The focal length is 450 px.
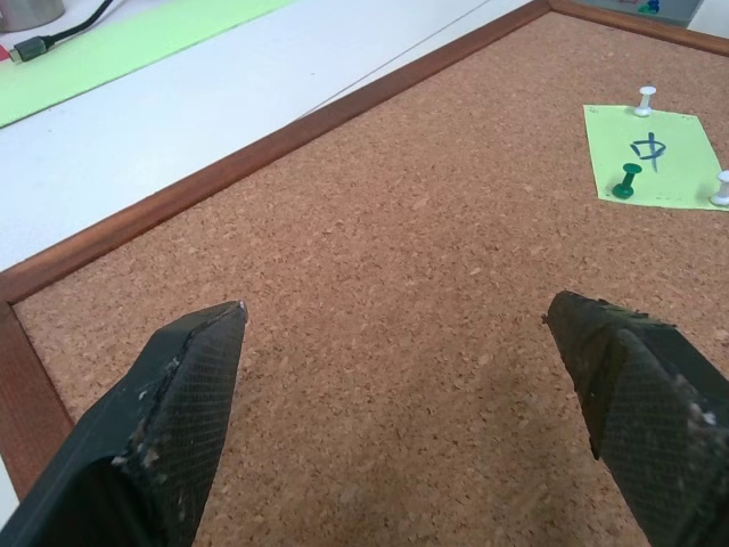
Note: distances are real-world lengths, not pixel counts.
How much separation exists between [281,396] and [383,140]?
5.29 inches

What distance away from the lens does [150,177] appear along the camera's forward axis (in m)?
0.226

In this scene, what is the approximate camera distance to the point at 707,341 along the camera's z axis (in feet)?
0.444

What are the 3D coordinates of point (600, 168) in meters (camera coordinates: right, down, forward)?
(0.102, -0.047, 0.191)

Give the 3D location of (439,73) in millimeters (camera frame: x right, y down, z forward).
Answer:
(43, -118, 257)

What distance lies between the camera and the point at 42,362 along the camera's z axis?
0.144m

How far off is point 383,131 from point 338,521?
0.172 m

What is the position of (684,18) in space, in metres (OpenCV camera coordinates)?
(0.214, -0.173, 0.296)

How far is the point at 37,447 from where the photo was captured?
124 mm

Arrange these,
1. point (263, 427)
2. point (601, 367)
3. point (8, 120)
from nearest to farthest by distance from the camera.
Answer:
point (601, 367)
point (263, 427)
point (8, 120)

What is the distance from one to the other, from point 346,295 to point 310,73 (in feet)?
0.651

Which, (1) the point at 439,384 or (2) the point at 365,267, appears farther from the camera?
(2) the point at 365,267

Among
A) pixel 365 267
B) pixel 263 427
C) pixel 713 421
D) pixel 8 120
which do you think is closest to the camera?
pixel 713 421

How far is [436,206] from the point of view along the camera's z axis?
0.182 m

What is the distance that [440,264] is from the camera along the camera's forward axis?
162 mm

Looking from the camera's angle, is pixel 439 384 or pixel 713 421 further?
pixel 439 384

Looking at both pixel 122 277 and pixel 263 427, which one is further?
pixel 122 277

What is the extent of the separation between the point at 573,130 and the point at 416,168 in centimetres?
8.1

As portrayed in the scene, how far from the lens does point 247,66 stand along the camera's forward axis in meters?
0.305

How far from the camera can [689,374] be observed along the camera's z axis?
0.065 m

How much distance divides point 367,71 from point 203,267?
0.189 meters

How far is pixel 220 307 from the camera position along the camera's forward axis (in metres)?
0.102

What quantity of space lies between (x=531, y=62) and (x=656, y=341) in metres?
0.238
